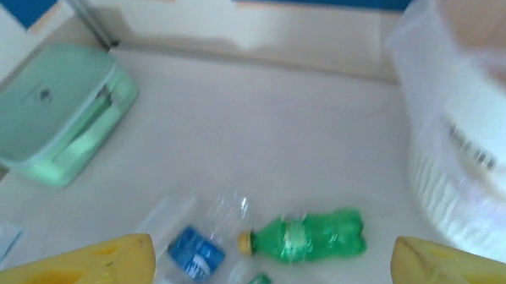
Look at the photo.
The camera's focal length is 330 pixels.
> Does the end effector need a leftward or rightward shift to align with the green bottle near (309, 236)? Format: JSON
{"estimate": "right"}
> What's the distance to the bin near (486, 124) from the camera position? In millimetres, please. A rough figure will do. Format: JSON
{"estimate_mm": 192}
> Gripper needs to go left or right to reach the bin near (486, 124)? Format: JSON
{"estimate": "right"}
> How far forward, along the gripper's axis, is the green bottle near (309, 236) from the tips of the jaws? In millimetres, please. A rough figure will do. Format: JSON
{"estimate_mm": 232}
